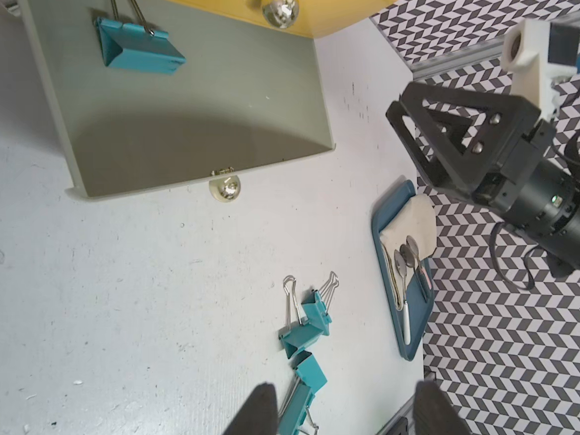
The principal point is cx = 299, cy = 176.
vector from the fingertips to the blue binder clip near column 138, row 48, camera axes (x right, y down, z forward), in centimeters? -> (-13.0, -14.8, 13.1)
